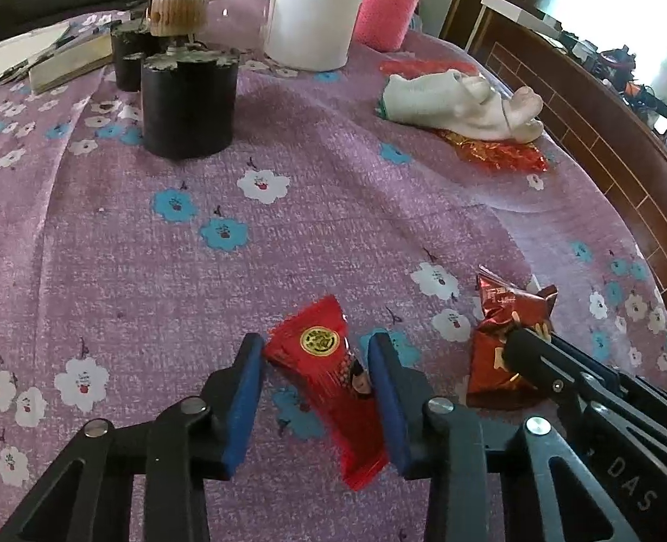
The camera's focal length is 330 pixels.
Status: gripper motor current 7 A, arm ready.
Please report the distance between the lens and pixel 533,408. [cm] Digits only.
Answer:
13.7
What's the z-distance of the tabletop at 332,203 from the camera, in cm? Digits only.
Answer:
17.5
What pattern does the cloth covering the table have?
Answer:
It has white and blue flowers scattered over a purple background.
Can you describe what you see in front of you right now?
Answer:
I see a table covered with a purple floral cloth, with shiny wrapped packets on it and my black gripper reaching in at the bottom. Toward the back are dark cylindrical objects, a white cylindrical object and a crumpled white cloth-like item. A brick-patterned surface with some clutter on it is at the upper right.
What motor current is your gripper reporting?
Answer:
My gripper is reporting a motor current of 7 A.
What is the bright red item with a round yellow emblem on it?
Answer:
A small wrapped packet
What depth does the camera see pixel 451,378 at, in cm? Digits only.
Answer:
13.8
